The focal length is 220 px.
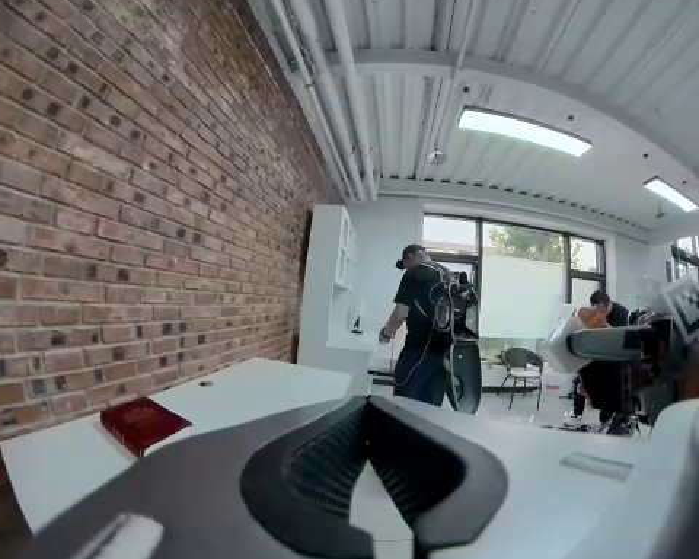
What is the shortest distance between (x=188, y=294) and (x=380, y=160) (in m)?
2.688

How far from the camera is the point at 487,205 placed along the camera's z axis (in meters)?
2.887

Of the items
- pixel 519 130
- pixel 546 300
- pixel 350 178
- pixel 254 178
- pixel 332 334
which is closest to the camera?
pixel 254 178

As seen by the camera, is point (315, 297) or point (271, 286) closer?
point (271, 286)

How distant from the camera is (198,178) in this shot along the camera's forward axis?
0.754 metres

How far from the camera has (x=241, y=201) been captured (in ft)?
3.380

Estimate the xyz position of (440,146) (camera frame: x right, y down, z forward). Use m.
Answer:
(0.995, -1.522, 2.156)

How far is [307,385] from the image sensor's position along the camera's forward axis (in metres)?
0.945

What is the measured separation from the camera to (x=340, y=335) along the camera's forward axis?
2219mm

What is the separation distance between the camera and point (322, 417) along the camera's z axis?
84 millimetres

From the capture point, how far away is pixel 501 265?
303.7 cm

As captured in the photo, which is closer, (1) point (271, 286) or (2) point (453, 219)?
(1) point (271, 286)

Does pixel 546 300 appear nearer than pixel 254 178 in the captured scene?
No

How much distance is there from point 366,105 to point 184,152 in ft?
5.872

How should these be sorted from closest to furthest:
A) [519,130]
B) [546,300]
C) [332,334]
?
[519,130], [332,334], [546,300]

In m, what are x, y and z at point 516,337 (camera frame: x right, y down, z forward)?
(2.662, 0.906, 2.879)

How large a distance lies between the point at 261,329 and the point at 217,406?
0.701m

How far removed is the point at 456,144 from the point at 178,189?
2631 millimetres

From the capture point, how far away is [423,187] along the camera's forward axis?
294.0 centimetres

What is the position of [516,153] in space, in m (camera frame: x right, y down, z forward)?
(1.894, -1.507, 1.961)

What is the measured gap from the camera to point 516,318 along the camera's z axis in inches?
114.67

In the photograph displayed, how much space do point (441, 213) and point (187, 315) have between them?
3412mm

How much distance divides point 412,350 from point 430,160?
1.742 m
